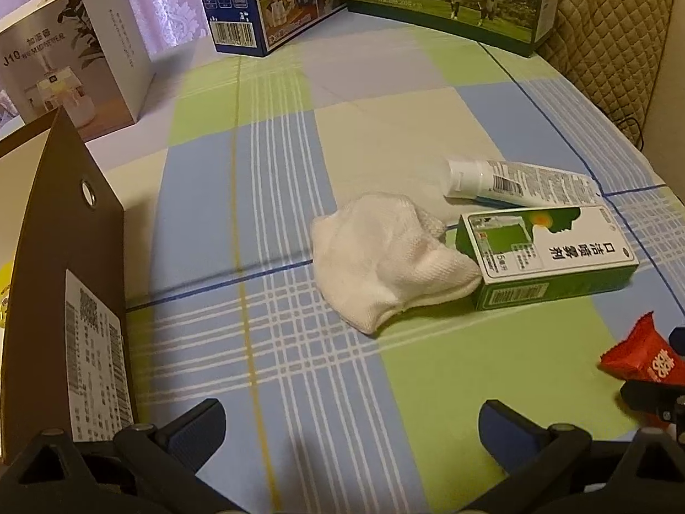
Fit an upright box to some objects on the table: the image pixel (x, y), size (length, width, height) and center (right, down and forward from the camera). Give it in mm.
white cloth: [380, 256]; [82, 75, 54]; [24, -4, 228] mm

